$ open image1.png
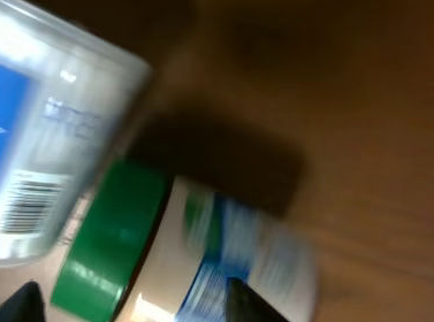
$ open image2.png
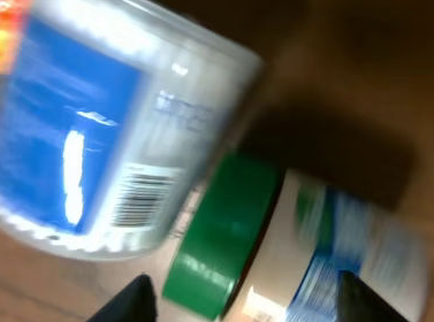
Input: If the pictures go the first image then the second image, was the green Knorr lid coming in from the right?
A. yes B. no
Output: B.
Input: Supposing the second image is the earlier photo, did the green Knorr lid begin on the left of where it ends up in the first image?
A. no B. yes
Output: A.
